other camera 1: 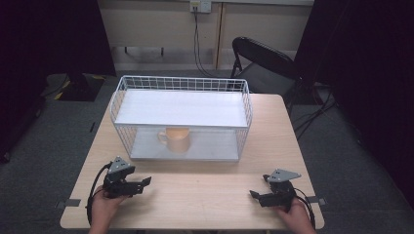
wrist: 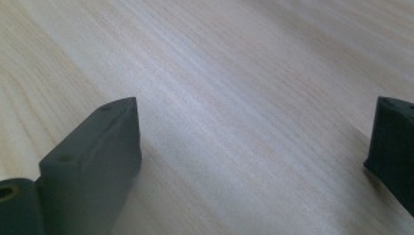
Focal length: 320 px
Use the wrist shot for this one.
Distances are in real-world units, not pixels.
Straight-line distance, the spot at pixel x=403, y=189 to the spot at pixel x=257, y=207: 4.2 cm.
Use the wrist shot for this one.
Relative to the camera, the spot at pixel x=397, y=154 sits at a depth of 7.7 cm.
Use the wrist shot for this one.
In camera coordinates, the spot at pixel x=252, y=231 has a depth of 9.7 cm.
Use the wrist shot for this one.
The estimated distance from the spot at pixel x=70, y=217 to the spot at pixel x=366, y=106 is 10.2 cm.
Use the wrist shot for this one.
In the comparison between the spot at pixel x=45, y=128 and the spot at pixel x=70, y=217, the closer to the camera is the spot at pixel x=70, y=217.
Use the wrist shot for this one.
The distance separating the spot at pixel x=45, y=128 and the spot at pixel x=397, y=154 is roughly 11.3 cm.
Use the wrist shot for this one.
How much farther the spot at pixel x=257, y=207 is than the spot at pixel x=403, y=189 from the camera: 2.4 cm.
